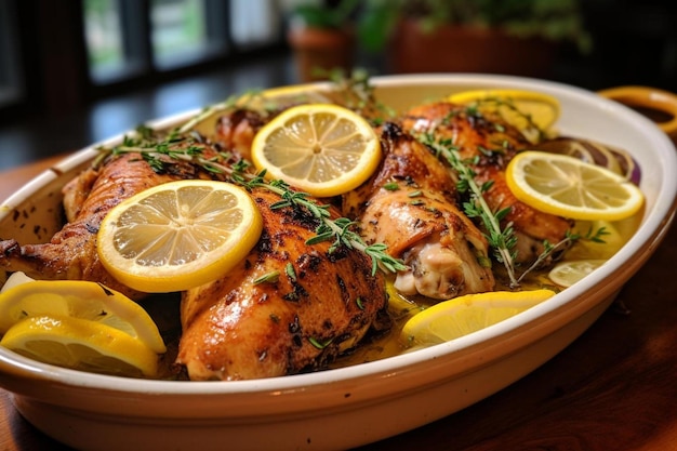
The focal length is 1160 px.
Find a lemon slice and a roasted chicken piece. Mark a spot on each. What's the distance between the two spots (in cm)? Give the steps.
Lemon slice: pixel (177, 234), depth ≈ 43.5 cm
Roasted chicken piece: pixel (280, 304), depth ≈ 41.9 cm
Difference across the image ≈ 4.7 cm
Depth difference = 43.5 - 41.9 = 1.6 cm
Distance = √(difference across the image² + depth difference²) = √(4.7² + 1.6²) = 5.0 cm
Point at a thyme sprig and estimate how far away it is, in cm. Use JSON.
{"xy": [257, 180], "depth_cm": 48.3}
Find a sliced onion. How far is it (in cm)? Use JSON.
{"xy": [595, 155], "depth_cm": 58.8}
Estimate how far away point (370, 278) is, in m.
0.448
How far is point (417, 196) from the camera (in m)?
0.499
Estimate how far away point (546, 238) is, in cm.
52.1
